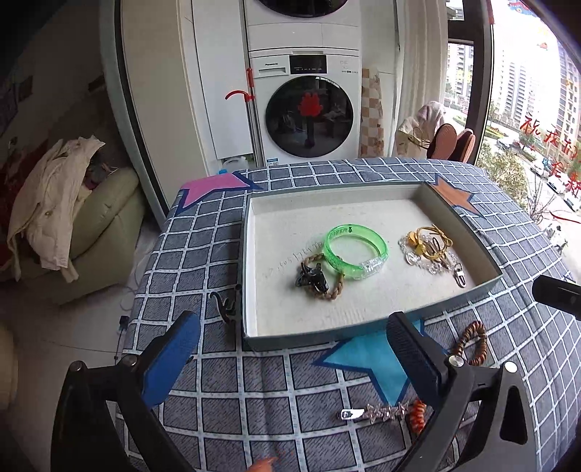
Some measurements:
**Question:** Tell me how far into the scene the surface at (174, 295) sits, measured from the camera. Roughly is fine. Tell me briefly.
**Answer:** The camera is 9 inches from the surface at (174, 295).

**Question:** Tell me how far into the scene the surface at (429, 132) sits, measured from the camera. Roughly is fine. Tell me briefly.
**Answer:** The camera is 31 inches from the surface at (429, 132).

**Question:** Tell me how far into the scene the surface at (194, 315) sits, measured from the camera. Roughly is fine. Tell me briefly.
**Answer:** The camera is 4 inches from the surface at (194, 315).

